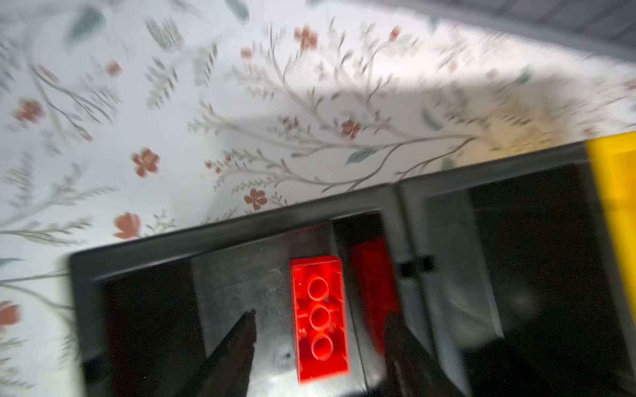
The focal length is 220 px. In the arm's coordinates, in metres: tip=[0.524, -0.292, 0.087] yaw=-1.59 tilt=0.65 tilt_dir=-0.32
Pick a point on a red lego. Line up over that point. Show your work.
Red lego: at (320, 319)
Where the gripper would land: (303, 296)
Offset right in the image ≈ 0.011 m
Offset up in the image ≈ -0.013 m
Image right, in the arm's axes = (cos(yaw), sin(yaw)) = (cos(-1.59), sin(-1.59)) = (-0.019, -1.000)
Image up, in the arm's axes = (-sin(yaw), cos(yaw)) = (1.000, -0.019)
Move = offset right · image right + offset up · image up = 0.011 · (-0.019, -1.000) + (-0.013) · (1.000, -0.019) = (-0.013, -0.011) m
Target = tip + move = (0.524, -0.292) + (-0.013, -0.011) = (0.511, -0.303) m
Distance to move = √((-0.013)² + (-0.011)²) = 0.017 m
Already lined up (within 0.02 m)? 0.017 < 0.02, so yes
